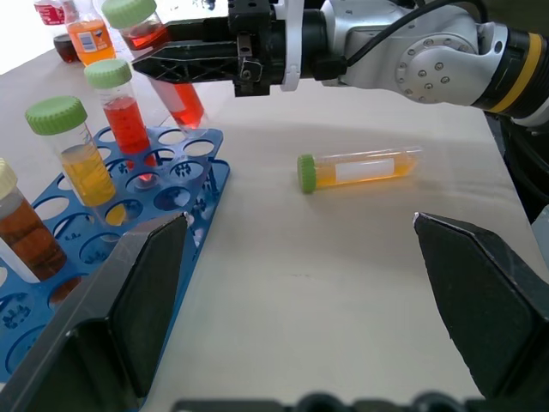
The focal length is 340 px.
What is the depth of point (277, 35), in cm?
23.3
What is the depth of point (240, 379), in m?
0.210
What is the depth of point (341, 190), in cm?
33.2
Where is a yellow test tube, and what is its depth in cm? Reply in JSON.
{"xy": [319, 172], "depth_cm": 32.1}
